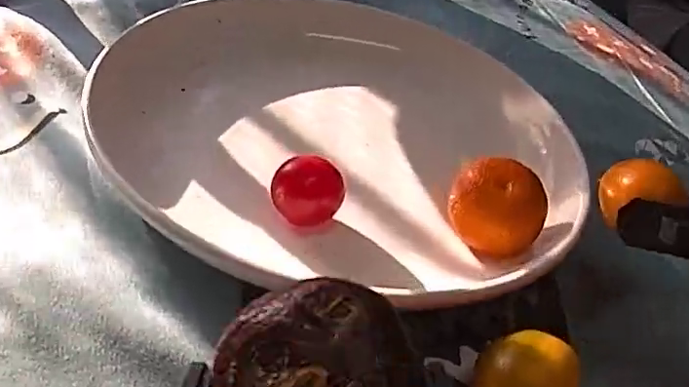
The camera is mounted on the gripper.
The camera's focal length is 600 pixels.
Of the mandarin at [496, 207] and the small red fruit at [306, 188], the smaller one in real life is the small red fruit.
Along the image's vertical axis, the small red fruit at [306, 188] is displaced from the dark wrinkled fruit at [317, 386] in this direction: up.
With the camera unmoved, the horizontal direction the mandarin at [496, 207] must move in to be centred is left.
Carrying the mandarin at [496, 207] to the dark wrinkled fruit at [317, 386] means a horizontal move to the left in the frame.
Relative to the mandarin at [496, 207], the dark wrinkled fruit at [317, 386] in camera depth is closer.
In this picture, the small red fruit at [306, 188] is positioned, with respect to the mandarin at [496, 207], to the left.
